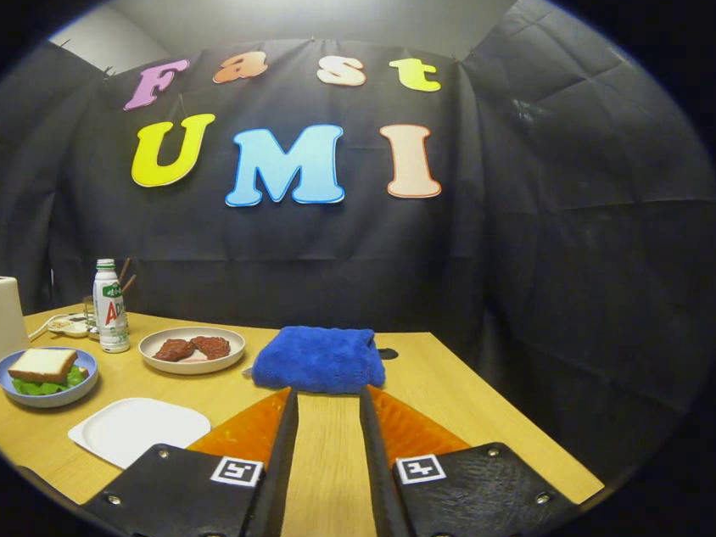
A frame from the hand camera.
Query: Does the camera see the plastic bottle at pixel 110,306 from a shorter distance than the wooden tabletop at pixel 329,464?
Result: no
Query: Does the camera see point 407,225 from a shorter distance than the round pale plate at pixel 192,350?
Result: no
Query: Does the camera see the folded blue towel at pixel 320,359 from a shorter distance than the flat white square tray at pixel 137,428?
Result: no
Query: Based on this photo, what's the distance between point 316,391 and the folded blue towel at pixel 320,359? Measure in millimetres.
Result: about 54 millimetres
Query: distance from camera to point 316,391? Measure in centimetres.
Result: about 35 centimetres
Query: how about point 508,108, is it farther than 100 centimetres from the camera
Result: no
